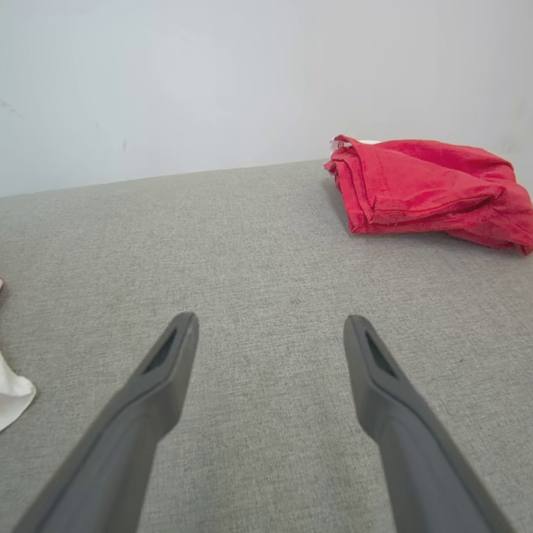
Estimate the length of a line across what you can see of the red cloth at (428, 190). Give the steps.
Actual span: about 14.0 cm
Opposite edges: (336, 179), (531, 204)
Apparent span = sqrt((531 - 336)^2 + (204 - 179)^2) = 197 px
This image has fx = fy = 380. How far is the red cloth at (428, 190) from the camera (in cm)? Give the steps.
Depth = focal length * actual span / apparent span = 380 * 14.0 / 197 = 27.0 cm
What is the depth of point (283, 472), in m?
0.16
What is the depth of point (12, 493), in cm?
15.4
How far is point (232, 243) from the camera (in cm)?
29.1
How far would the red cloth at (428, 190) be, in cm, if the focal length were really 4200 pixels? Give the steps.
Depth = focal length * actual span / apparent span = 4200 * 14.0 / 197 = 298.5 cm
